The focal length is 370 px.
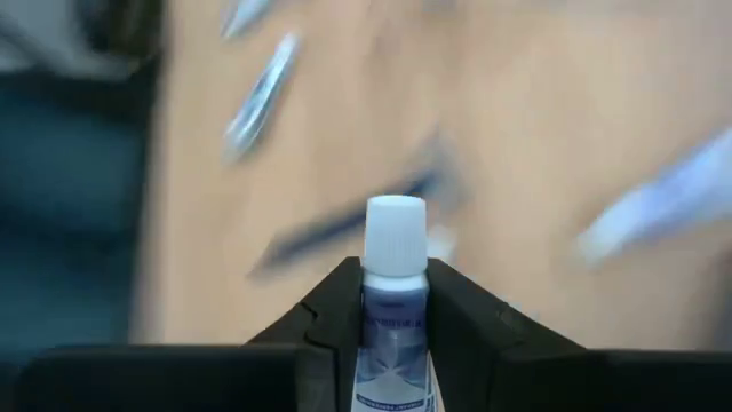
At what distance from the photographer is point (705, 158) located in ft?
0.617

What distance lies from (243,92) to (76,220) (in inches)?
5.49

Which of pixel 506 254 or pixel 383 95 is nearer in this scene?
pixel 506 254

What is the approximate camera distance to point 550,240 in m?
0.195

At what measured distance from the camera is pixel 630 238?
181 mm

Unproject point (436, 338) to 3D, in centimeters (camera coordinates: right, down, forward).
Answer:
(1.8, 3.1, 8.8)

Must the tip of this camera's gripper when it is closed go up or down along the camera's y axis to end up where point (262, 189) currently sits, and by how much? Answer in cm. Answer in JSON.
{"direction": "up", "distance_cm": 3.0}

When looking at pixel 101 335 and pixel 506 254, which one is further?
pixel 101 335

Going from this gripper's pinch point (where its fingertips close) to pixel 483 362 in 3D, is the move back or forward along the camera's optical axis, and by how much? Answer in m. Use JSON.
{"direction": "back", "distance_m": 0.046}

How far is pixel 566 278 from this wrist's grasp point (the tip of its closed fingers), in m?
0.125

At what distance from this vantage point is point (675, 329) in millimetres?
175

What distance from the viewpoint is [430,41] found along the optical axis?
24.0 cm

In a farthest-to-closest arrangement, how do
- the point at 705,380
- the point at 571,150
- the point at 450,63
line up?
the point at 450,63 → the point at 571,150 → the point at 705,380

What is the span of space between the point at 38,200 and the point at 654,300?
0.372m

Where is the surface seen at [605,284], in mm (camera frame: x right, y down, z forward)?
(122, 39, 185)

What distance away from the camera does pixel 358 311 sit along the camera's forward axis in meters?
0.088

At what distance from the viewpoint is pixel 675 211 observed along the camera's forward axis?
174 millimetres

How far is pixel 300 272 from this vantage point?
0.697 ft

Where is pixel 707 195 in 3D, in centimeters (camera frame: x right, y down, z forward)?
(16.7, -0.6, 17.8)

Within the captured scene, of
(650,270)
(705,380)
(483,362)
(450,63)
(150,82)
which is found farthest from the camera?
(150,82)

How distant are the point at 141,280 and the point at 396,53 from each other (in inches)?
8.52

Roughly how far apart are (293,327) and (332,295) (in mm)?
15

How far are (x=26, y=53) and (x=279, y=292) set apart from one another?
0.232m

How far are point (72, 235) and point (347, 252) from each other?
185mm

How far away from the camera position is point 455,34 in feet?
0.782

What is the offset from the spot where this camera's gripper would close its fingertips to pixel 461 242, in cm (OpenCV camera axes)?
(4.3, 0.0, 9.3)

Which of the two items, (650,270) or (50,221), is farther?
(50,221)
